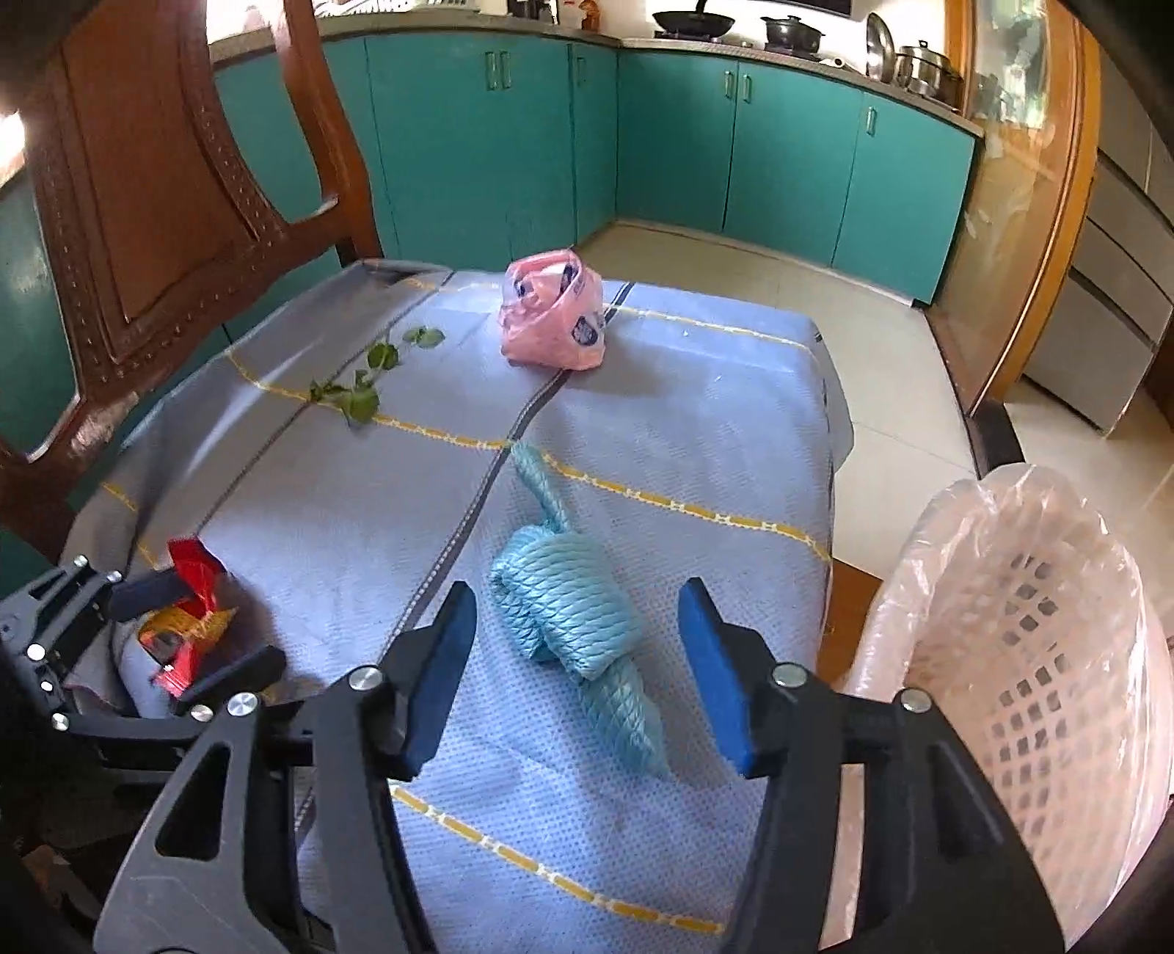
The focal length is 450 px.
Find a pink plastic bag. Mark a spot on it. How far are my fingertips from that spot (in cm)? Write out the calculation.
Where the fingertips would meet: at (585, 600), depth ≈ 12.9 cm
Pink plastic bag: at (552, 299), depth ≈ 23.7 cm
Ahead = object depth - fingertip depth = 23.7 - 12.9 = 10.8 cm
Right of the fingertips ≈ -1.8 cm
Down from the fingertips ≈ -13.4 cm
Distance = √(ahead² + right² + down²) = √(10.8² + (-1.8)² + (-13.4)²) = 17.3 cm
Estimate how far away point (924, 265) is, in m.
1.15
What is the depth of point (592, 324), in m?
0.26
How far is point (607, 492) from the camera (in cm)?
20.4
